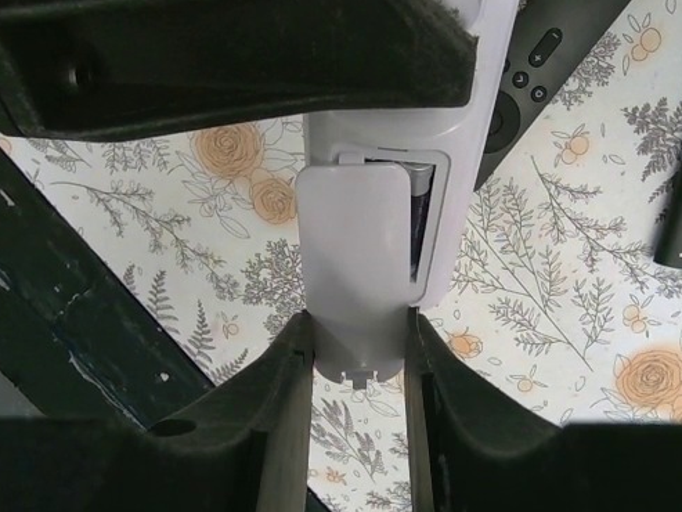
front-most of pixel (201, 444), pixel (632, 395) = Pixel (201, 444).
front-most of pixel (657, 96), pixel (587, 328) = Pixel (657, 96).
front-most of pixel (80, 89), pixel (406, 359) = Pixel (80, 89).
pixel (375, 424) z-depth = 35.9 cm.
